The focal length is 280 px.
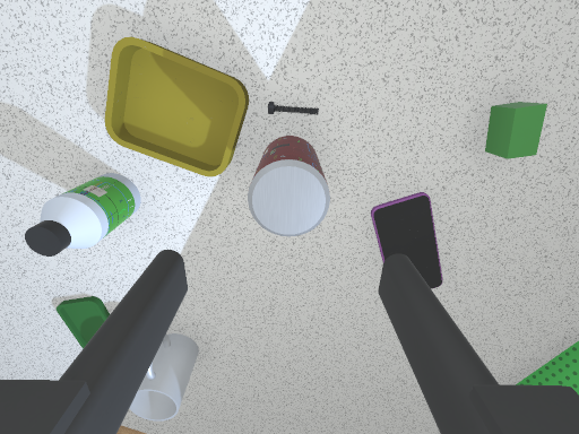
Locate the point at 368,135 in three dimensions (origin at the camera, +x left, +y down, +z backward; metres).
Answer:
(-0.089, -0.093, -0.319)

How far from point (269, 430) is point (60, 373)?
15.54 inches

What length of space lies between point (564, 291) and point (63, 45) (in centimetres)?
69.6

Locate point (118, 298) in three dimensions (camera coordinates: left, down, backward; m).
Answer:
(0.256, 0.122, -0.422)

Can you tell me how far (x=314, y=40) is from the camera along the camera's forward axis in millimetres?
281

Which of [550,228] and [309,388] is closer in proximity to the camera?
[550,228]

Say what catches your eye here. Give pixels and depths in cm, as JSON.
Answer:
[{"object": "mug", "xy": [166, 379], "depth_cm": 38.5}, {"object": "can", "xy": [288, 188], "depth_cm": 21.8}, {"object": "bolt", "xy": [291, 109], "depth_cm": 30.0}, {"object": "block", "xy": [515, 129], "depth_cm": 28.0}, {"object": "phone", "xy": [409, 234], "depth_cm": 36.3}, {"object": "tray", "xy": [173, 107], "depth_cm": 30.6}]

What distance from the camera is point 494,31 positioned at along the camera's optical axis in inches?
10.89

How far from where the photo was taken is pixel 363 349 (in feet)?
1.52

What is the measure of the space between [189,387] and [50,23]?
54.7 centimetres

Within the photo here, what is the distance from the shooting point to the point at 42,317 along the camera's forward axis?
43.8 centimetres

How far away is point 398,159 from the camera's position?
0.33 metres

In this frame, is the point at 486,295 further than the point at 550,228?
Yes

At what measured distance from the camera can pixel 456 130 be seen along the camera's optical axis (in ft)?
1.04

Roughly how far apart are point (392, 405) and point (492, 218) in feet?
1.27

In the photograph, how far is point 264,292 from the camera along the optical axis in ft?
1.36

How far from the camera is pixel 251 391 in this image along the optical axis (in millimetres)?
509

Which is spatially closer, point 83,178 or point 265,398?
point 83,178
